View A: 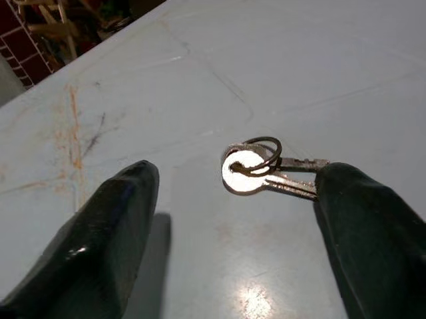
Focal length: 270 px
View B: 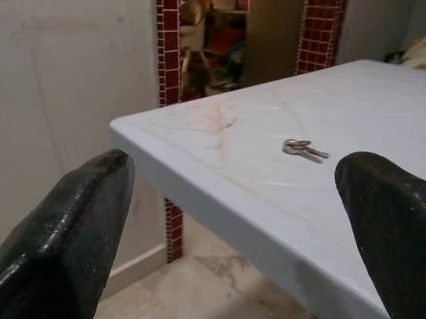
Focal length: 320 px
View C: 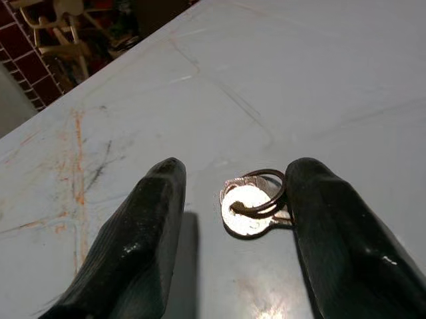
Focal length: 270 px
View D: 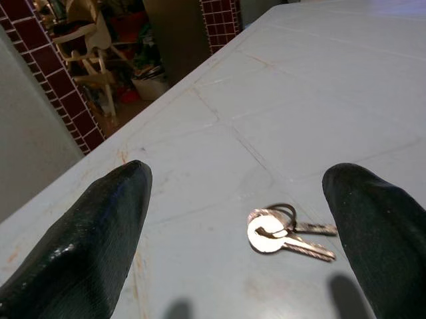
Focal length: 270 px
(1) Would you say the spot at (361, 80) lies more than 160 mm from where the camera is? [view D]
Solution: Yep.
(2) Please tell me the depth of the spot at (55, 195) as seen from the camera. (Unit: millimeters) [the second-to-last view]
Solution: The distance between the camera and the spot at (55, 195) comes out to 152 mm.
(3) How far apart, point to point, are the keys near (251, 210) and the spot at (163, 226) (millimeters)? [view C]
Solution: Between the keys near (251, 210) and the spot at (163, 226), the distance is 55 mm.
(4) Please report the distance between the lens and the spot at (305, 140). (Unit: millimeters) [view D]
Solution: The estimated depth of the spot at (305, 140) from the camera is 236 mm.
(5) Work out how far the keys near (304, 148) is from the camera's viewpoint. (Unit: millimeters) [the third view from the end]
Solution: The estimated depth of the keys near (304, 148) from the camera is 371 mm.
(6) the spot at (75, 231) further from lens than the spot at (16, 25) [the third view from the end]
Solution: Nope.
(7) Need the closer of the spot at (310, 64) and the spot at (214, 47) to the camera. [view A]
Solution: The spot at (310, 64) and the spot at (214, 47) differ in depth, and the closer of them is the spot at (310, 64).
